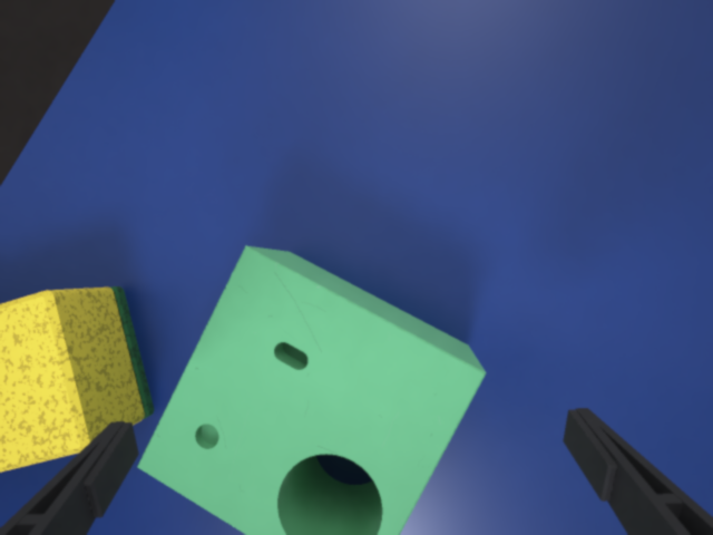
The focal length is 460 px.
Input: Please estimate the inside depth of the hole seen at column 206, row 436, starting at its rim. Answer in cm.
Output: 0.4cm
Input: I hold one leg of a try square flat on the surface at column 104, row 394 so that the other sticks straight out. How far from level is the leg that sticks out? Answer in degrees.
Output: 0 degrees
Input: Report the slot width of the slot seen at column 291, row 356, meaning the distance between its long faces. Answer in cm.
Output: 0.6cm
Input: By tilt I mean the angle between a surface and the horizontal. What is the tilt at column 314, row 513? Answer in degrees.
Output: 90 degrees
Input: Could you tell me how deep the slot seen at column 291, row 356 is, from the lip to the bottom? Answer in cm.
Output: 0.9cm
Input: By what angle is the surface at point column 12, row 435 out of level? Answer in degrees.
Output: 0 degrees
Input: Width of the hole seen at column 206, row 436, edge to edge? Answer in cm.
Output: 0.8cm
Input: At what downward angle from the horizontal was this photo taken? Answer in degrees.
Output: 82 degrees
